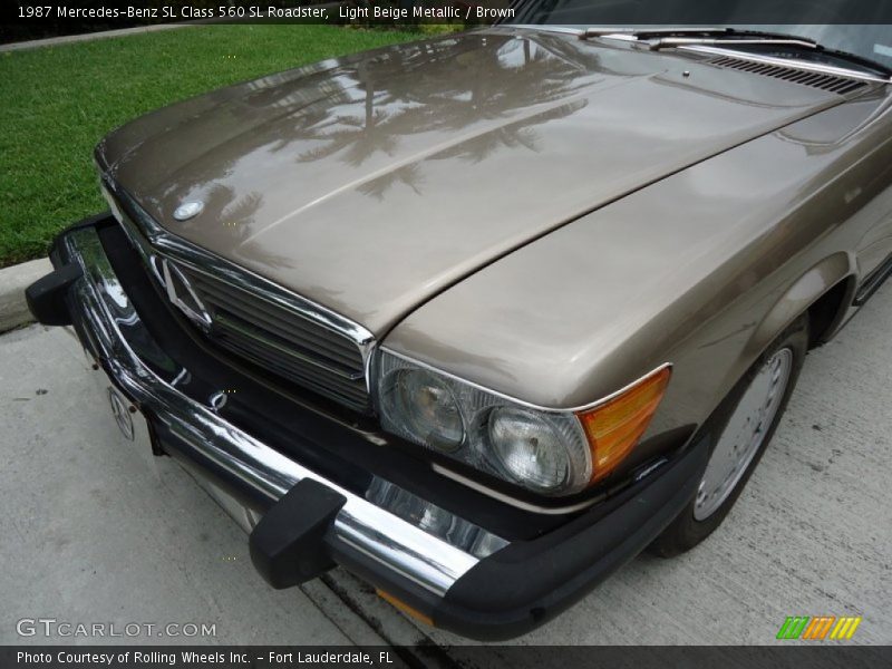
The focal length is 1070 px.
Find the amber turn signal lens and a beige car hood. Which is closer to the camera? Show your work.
Amber turn signal lens: pixel (622, 422), depth ~ 150.2 cm
Beige car hood: pixel (432, 157), depth ~ 187.7 cm
Depths: 150.2 < 187.7
Closer to the camera: amber turn signal lens
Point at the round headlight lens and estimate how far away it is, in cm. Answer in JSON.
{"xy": [529, 448], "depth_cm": 150.7}
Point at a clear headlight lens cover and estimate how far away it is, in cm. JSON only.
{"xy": [483, 427], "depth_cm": 151.4}
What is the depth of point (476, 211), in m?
1.71
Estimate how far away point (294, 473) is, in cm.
161.0
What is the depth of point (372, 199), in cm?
177.1
